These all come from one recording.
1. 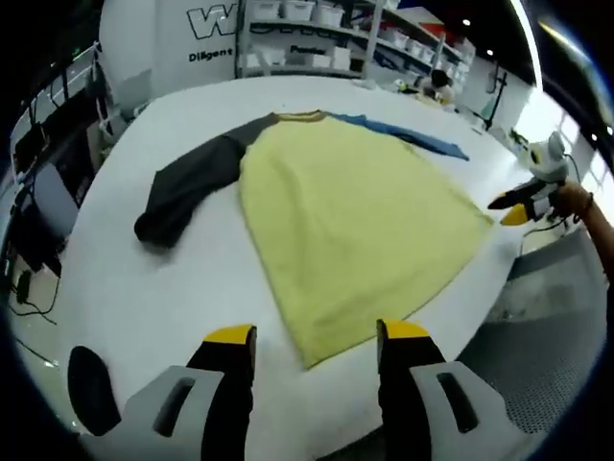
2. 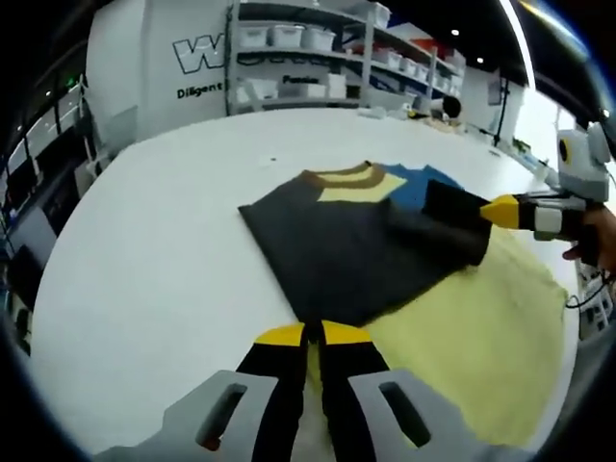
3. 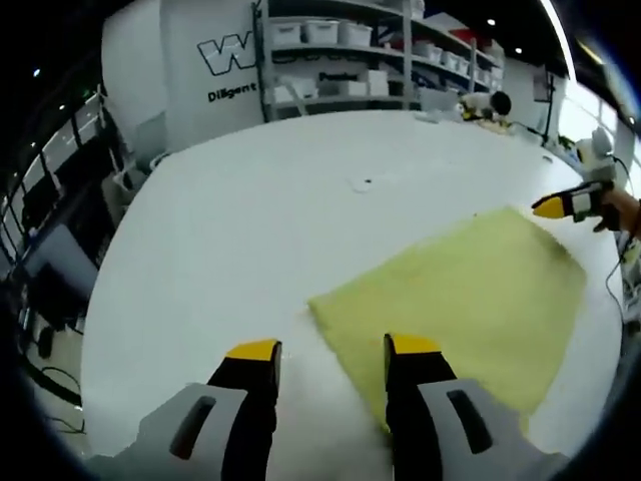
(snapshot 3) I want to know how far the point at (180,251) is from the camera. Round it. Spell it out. Nine inches.
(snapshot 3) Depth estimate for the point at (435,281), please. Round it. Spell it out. Seven inches.
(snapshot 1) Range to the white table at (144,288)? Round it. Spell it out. Six inches.
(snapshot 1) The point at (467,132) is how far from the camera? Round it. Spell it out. Thirty inches.
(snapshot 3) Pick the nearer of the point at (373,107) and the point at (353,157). The point at (353,157).
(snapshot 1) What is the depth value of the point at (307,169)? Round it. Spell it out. Ten inches.
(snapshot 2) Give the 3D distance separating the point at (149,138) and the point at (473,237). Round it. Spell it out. One hundred five inches.
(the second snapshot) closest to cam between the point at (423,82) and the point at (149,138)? The point at (149,138).
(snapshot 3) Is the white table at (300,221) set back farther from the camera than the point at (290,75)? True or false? False.
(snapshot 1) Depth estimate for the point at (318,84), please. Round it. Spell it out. Twenty-nine inches.
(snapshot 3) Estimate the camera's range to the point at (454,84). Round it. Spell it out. One hundred one inches.
